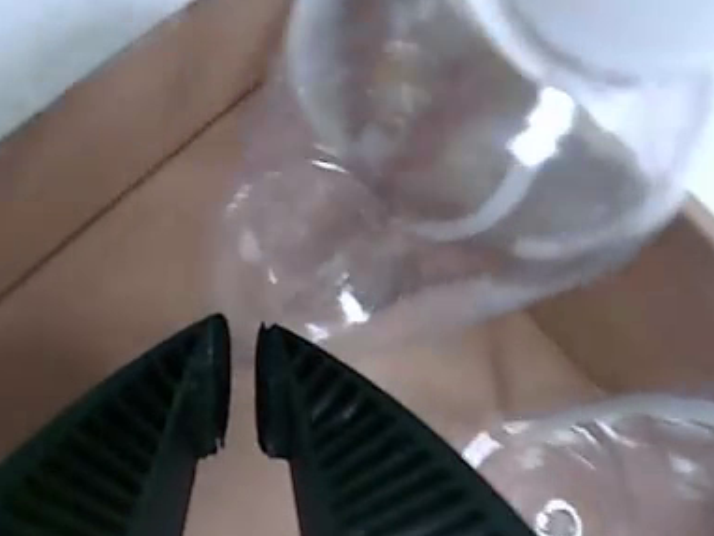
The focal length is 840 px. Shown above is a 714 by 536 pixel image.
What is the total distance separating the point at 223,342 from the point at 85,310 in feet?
0.13

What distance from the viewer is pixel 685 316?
149 mm

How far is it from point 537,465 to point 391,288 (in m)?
0.05

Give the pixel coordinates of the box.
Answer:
[2,215]

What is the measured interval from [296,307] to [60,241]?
4.8 cm

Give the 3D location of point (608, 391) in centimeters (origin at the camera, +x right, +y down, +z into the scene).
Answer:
(5.3, 2.6, 18.2)

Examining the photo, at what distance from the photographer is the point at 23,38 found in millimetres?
167

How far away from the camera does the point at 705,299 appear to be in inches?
5.59

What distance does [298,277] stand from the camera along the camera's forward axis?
0.568ft

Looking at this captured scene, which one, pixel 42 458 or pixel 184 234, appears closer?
pixel 42 458

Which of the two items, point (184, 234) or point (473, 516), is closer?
point (473, 516)

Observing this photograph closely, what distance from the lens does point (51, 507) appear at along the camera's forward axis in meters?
0.09

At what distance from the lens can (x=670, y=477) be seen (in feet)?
0.59

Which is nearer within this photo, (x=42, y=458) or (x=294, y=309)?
(x=42, y=458)

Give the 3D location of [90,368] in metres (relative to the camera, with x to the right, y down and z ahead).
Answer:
(-0.051, 0.019, 0.158)

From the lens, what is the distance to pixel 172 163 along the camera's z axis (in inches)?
6.78

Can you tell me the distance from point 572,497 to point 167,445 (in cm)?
9.8

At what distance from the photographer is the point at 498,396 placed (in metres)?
0.18
